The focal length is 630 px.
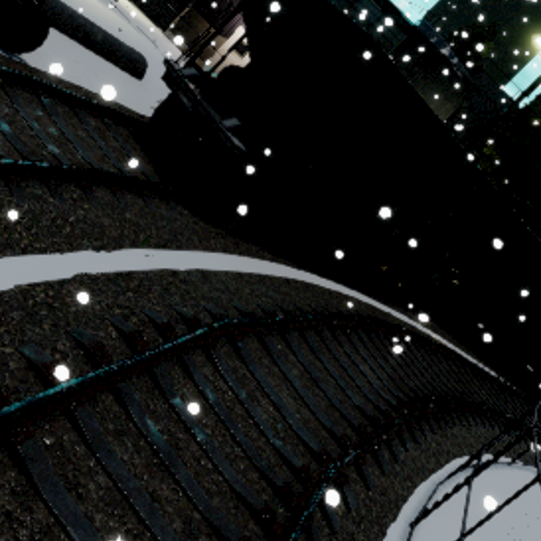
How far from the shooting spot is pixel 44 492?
179 inches

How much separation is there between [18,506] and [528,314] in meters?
22.5

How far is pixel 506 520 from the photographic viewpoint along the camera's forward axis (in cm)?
1295

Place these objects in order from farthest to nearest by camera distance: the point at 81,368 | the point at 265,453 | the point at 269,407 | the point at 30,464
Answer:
the point at 269,407 → the point at 265,453 → the point at 81,368 → the point at 30,464

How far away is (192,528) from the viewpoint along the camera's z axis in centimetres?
561

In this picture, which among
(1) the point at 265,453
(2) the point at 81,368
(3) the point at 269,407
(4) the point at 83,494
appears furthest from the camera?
(3) the point at 269,407

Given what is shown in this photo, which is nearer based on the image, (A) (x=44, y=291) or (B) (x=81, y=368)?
(B) (x=81, y=368)

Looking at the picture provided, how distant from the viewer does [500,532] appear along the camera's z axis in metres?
12.2

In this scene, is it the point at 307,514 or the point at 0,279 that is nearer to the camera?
the point at 0,279

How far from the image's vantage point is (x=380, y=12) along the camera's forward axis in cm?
2670

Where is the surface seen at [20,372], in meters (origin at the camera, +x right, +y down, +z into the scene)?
(-2.02, 0.78, 5.16)

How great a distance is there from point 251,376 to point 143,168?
440 cm

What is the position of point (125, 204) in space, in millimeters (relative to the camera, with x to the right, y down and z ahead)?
(-2158, -1008, 9167)

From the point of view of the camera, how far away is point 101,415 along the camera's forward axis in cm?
564

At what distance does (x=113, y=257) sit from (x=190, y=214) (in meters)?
3.29

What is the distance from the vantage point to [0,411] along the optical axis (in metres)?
4.36

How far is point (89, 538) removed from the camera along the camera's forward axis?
4630mm

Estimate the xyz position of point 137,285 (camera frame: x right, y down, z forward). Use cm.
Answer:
(-168, 14, 791)

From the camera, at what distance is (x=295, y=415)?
8.70 metres

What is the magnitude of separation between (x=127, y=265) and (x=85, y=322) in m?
1.90

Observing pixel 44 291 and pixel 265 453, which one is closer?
pixel 44 291

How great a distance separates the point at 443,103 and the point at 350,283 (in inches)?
573

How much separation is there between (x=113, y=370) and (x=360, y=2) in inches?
981
